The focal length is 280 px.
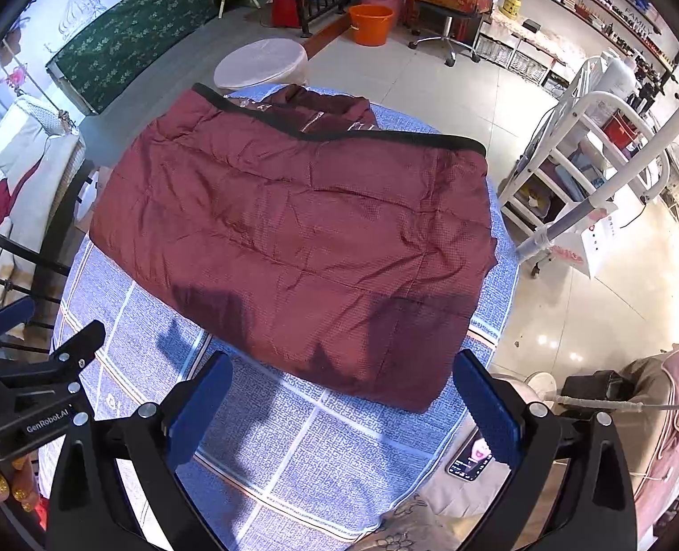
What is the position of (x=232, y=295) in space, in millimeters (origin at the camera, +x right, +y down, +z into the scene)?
(-97, 19, 236)

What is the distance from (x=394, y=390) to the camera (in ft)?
0.70

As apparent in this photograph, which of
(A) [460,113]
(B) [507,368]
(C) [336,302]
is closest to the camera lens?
(C) [336,302]

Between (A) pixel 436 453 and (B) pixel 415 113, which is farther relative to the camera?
(B) pixel 415 113

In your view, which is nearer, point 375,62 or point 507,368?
point 507,368

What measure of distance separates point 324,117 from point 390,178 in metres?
0.16

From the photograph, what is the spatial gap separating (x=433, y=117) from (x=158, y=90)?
169.7 centimetres

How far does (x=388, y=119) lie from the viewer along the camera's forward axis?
0.34 metres

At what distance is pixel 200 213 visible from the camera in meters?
0.26

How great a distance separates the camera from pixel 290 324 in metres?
0.23

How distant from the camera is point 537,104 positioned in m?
1.22

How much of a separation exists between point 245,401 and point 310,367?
0.11 meters

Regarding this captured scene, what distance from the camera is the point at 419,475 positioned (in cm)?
23.8

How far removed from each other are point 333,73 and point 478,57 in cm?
110.3

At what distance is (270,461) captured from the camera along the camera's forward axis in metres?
0.25

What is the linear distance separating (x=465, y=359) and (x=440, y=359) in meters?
0.11

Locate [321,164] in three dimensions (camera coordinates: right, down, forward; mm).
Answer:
(-17, -108, 251)

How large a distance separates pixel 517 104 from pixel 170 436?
2.00m

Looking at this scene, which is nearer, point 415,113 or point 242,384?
point 242,384

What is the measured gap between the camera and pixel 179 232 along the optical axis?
25.4 cm

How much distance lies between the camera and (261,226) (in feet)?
0.80

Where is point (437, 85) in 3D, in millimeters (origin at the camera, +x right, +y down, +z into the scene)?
(575, -1108, 1241)

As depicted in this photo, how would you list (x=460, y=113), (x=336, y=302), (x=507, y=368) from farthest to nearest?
1. (x=460, y=113)
2. (x=507, y=368)
3. (x=336, y=302)
